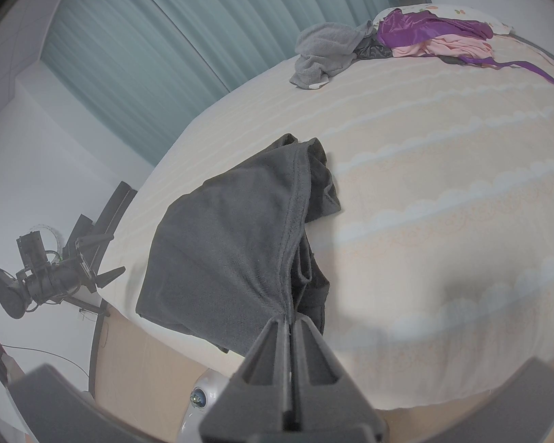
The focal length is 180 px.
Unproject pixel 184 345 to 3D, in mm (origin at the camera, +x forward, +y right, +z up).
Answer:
(164, -108, -141)

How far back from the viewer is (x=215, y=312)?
0.441ft

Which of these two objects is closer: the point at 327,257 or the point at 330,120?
the point at 327,257

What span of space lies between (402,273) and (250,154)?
0.904ft

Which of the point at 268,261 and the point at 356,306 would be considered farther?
the point at 268,261

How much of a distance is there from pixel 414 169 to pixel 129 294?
0.507m

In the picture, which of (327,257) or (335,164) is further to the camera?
(335,164)

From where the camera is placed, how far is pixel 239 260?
14.3 centimetres

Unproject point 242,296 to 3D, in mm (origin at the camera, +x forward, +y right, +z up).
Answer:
(128, -27, -57)

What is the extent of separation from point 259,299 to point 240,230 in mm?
66

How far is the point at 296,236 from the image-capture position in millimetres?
119

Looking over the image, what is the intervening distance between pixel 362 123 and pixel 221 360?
11.89 inches

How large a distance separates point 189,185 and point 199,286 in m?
0.294

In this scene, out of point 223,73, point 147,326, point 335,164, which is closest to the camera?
point 335,164

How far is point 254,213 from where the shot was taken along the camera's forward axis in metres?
0.163

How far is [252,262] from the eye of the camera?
13.6 centimetres

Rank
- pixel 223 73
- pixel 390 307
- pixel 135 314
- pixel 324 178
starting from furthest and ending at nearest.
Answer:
1. pixel 223 73
2. pixel 135 314
3. pixel 324 178
4. pixel 390 307

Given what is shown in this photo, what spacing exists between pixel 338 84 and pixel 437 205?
0.323m

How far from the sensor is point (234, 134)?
1.334 ft

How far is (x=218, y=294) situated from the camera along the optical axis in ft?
0.465

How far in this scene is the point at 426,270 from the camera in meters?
0.087

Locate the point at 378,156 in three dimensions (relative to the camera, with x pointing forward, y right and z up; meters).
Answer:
(0.153, 0.100, 0.065)

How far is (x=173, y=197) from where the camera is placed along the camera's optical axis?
0.406 metres
